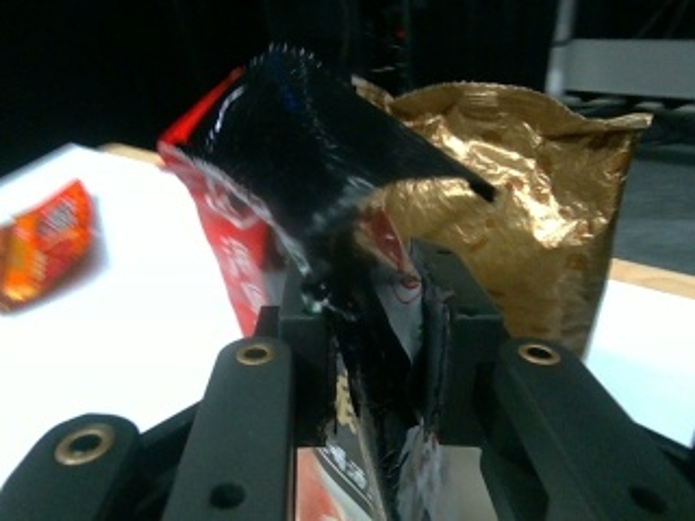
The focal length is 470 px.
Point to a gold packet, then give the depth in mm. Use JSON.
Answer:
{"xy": [535, 196], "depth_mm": 135}

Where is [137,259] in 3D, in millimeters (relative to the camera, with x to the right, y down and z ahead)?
(-196, -1, 430)

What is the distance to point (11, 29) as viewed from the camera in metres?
1.08

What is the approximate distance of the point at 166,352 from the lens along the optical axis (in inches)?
13.14

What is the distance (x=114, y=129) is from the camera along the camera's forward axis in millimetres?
1398

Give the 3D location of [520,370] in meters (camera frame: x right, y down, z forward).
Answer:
(0.025, 0.016, 0.070)

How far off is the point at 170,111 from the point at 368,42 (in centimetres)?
71.1

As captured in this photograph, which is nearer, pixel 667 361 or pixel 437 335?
pixel 437 335

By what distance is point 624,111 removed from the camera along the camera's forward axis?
71.02 inches

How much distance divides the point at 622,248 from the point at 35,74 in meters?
1.58

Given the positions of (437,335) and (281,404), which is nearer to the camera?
(281,404)

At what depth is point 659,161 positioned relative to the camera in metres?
1.56

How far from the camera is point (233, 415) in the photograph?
59 mm

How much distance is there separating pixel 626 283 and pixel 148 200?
45.8 cm

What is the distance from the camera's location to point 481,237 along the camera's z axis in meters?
0.13

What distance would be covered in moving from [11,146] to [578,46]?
1.57 metres

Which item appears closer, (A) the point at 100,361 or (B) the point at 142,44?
(A) the point at 100,361

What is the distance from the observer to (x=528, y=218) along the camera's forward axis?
13.2 cm

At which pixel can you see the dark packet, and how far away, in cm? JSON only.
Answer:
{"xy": [320, 153], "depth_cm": 7.6}
